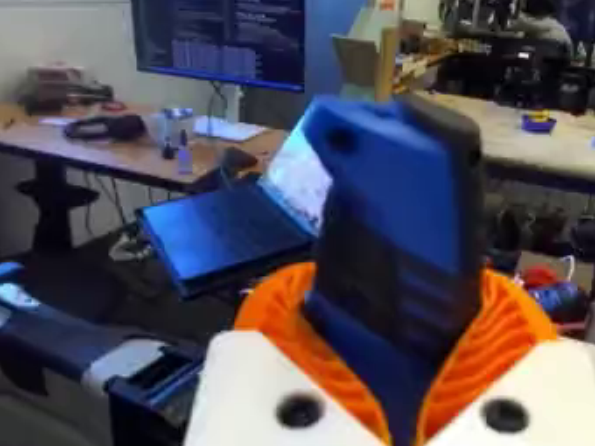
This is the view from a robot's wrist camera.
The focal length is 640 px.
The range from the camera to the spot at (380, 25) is 2.45 m.
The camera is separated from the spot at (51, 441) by 0.47 m.
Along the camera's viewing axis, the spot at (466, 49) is 3.87 m out.
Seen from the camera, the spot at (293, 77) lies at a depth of 1.90 m.
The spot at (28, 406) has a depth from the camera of 0.48 m.
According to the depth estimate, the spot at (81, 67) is 2.73 m from the camera.
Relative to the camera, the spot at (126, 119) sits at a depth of 2.00 m.
